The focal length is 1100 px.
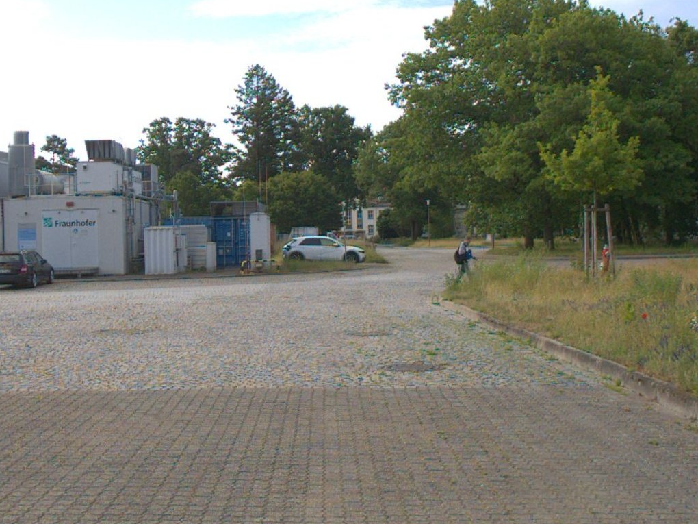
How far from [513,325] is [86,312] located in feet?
35.6

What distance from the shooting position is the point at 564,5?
70.8 metres

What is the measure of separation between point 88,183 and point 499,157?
83.9 feet

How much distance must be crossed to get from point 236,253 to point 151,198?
6765 millimetres

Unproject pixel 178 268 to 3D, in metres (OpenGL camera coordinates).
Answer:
(-7.93, -0.30, -51.25)

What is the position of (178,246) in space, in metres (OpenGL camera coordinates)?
(-7.91, 0.67, -50.86)

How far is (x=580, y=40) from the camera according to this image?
63217mm

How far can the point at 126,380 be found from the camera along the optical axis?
12014mm

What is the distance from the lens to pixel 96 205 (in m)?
50.0

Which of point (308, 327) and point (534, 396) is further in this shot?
point (308, 327)

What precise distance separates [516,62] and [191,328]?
50.2 metres

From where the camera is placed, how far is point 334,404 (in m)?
10.2

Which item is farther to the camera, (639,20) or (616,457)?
(639,20)

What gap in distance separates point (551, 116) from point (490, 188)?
14023 millimetres

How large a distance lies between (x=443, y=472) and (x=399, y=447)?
90 cm

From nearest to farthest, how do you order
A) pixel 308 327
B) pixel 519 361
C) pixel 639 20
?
pixel 519 361 < pixel 308 327 < pixel 639 20

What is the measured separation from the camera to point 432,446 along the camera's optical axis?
26.9 feet

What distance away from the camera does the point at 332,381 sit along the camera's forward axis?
38.3 feet

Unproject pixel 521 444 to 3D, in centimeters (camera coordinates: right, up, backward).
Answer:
(124, -126, -815)

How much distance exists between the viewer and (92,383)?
11.8m

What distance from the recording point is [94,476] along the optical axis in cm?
711

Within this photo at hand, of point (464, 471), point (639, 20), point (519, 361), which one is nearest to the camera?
point (464, 471)

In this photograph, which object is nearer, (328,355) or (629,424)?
(629,424)
